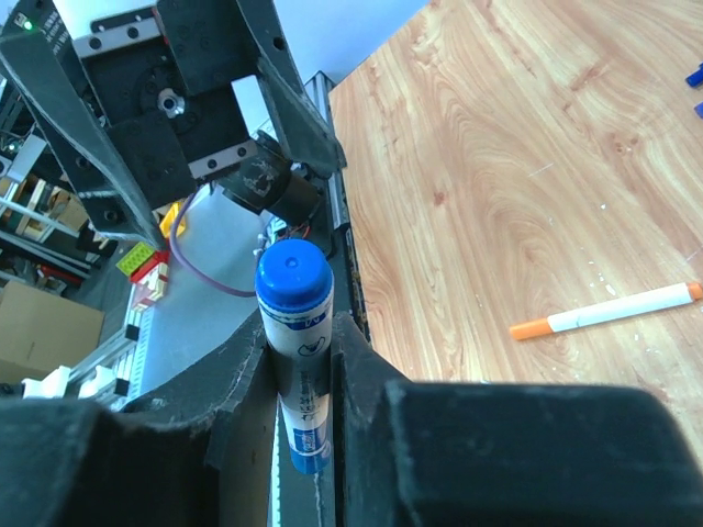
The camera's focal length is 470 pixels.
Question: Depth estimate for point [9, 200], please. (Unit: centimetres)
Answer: About 380.2 cm.

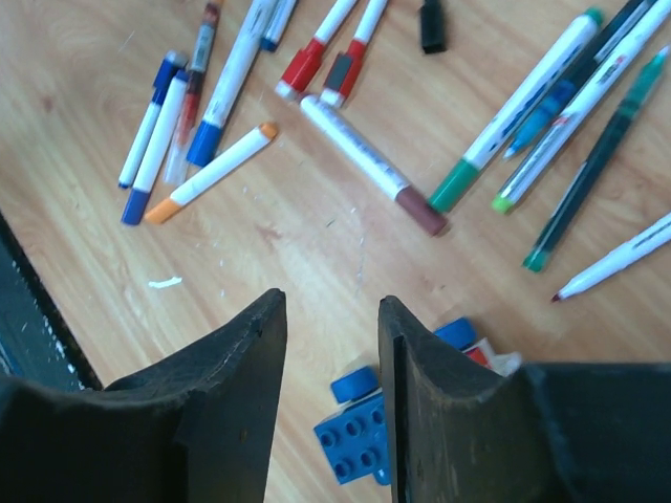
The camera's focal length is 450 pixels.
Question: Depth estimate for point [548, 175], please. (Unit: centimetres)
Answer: About 22.8 cm.

